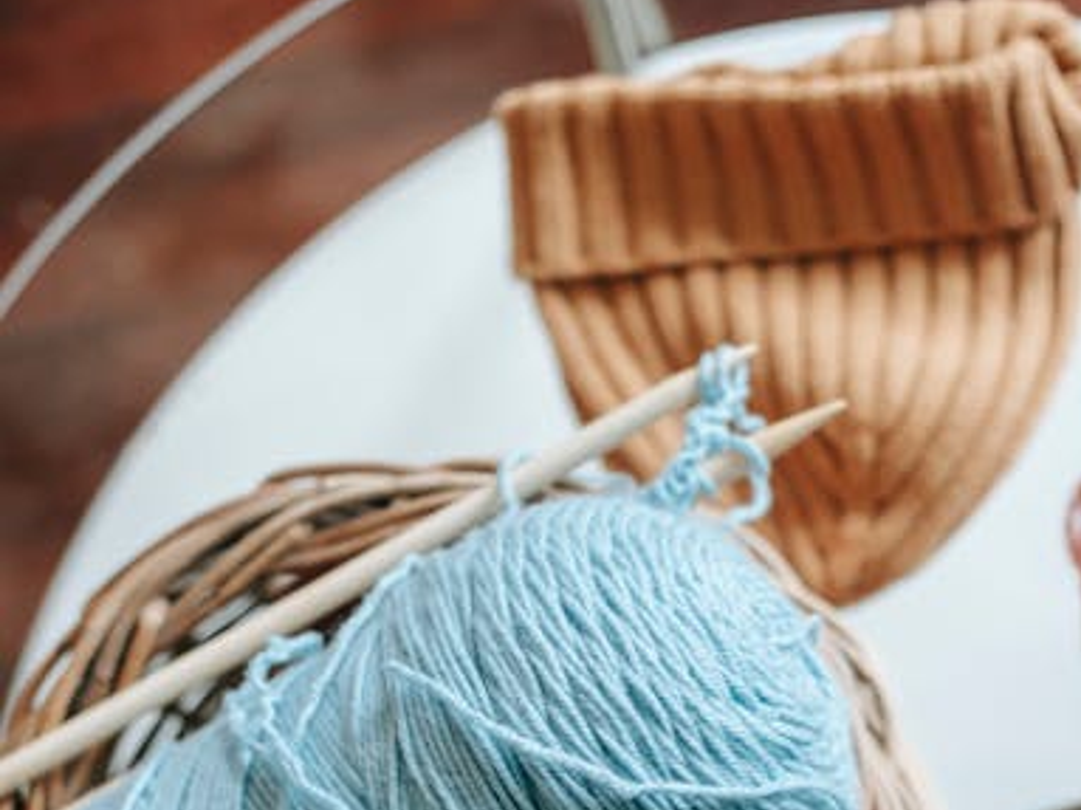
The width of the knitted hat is 7.3 inches.
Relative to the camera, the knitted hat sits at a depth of 43.9 inches.
